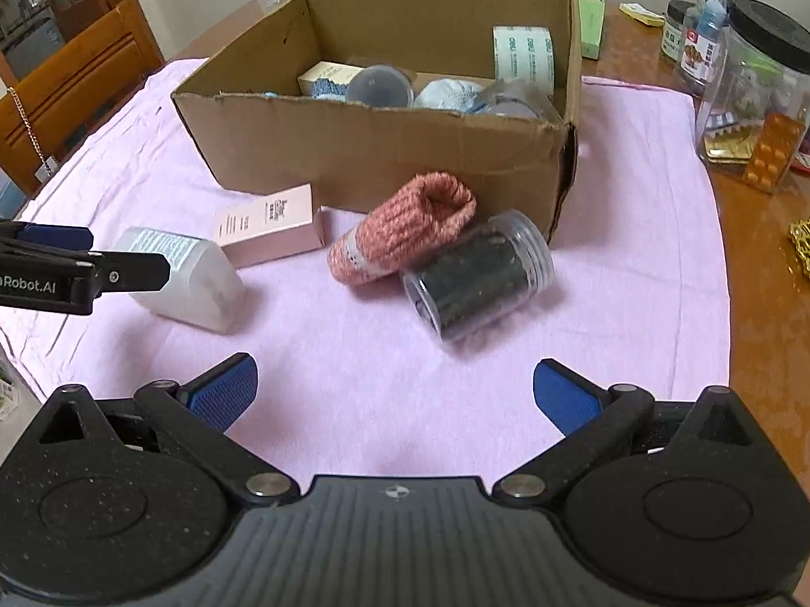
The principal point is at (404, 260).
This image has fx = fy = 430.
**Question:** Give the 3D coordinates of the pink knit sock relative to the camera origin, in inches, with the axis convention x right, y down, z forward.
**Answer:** -0.7, -0.1, 9.6

